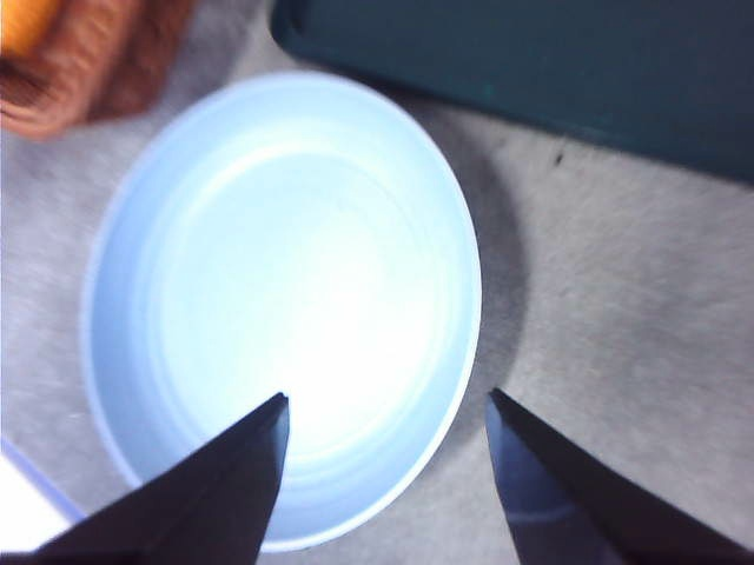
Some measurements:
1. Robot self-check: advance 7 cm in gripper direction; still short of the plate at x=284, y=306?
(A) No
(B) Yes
(B) Yes
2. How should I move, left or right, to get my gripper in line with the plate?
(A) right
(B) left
(B) left
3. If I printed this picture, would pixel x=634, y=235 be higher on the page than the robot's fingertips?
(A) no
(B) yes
(B) yes
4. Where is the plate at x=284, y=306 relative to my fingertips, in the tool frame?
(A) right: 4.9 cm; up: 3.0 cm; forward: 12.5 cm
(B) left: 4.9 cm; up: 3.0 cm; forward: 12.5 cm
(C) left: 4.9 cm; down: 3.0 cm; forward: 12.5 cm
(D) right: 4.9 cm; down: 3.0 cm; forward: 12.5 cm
(C) left: 4.9 cm; down: 3.0 cm; forward: 12.5 cm
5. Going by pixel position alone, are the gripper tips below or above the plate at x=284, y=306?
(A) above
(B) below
(B) below
